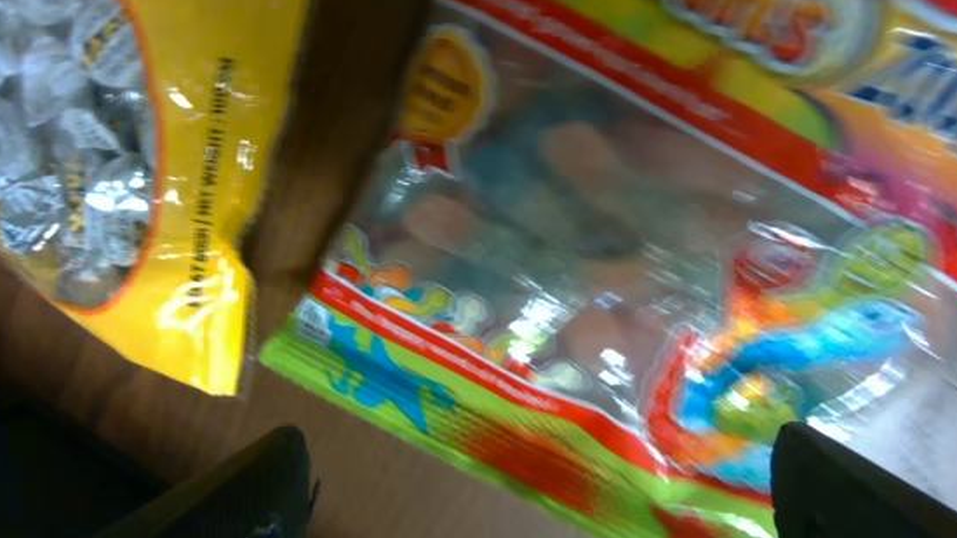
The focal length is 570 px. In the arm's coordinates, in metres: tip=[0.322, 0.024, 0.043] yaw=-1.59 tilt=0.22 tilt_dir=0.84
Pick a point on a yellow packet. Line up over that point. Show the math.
Yellow packet: pixel (141, 40)
Spot straight below the gripper: (559, 373)
Error right in the picture ~ -0.088 m
Error up in the picture ~ 0.071 m
Picture right, in the arm's axes = (cos(yaw), sin(yaw)) = (cos(-1.59), sin(-1.59)) = (-0.019, -1.000)
Picture up, in the arm's axes = (-sin(yaw), cos(yaw)) = (1.000, -0.019)
Move = error right * picture right + error up * picture up = -0.088 * (-0.019, -1.000) + 0.071 * (1.000, -0.019) = (0.073, 0.087) m
Goal = tip + move = (0.322, 0.024) + (0.073, 0.087) = (0.395, 0.111) m
Length of the move = sqrt(0.073**2 + 0.087**2) = 0.114 m
Lined up already (within 0.02 m)? 0.114 >= 0.02, so no
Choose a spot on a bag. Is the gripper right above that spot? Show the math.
Bag: pixel (733, 168)
Spot straight below the gripper: (559, 373)
Error right in the picture ~ 0.034 m
Error up in the picture ~ 0.048 m
Picture right, in the arm's axes = (cos(yaw), sin(yaw)) = (cos(-1.59), sin(-1.59)) = (-0.019, -1.000)
Picture up, in the arm's axes = (-sin(yaw), cos(yaw)) = (1.000, -0.019)
Move = error right * picture right + error up * picture up = 0.034 * (-0.019, -1.000) + 0.048 * (1.000, -0.019) = (0.047, -0.035) m
Goal = tip + move = (0.322, 0.024) + (0.047, -0.035) = (0.369, -0.011) m
Length of the move = sqrt(0.047**2 + (-0.035)**2) = 0.059 m
Lined up (within 0.02 m)? 0.059 >= 0.02, so no
